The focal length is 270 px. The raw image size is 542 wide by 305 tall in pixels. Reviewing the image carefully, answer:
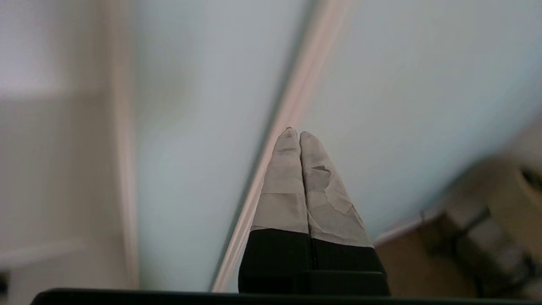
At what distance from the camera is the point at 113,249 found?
51.8 centimetres

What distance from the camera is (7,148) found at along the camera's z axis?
553mm

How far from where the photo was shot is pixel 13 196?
1.594 feet

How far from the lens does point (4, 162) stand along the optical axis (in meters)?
0.53

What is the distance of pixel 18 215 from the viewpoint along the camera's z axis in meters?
0.46
